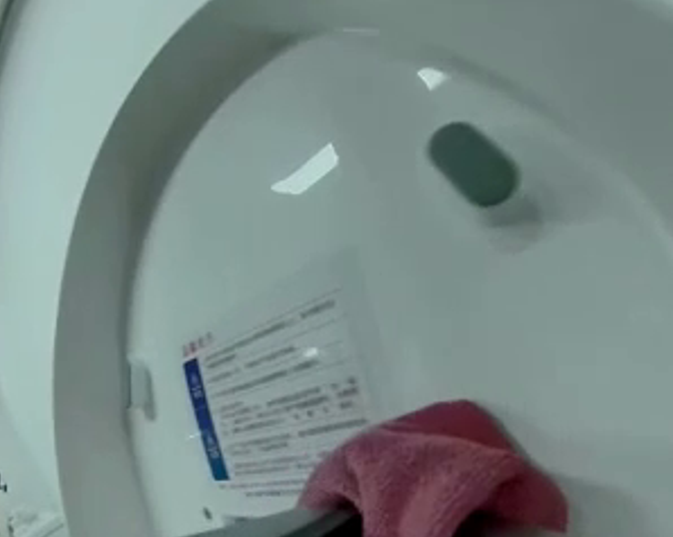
Q: Between the spot at pixel <443, 235> and the cloth at <427, 472>, how far is it, in millimeters? Roughly is fine.
A: Approximately 85mm
Q: Depth check: which is nearer the camera, the spot at pixel <236, 116> or the cloth at <427, 472>?
A: The cloth at <427, 472>
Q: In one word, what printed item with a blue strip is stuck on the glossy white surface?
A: Label
Q: Estimate the camera's range to the spot at pixel <333, 165>. [millimeters] Roughly is fine.
A: Approximately 160mm
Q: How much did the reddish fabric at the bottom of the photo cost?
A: The photo can't tell us what the fabric cost.
Q: Range to the spot at pixel <443, 235>, in millimeters? Roughly is fine.
A: Approximately 126mm
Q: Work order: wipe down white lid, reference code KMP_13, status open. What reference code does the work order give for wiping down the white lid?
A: The reference code is KMP_13.
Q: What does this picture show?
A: It shows a crumpled pink-red cloth against a glossy white surface that looks like a toilet lid, with a printed label and a dark greenish oval pad on it.
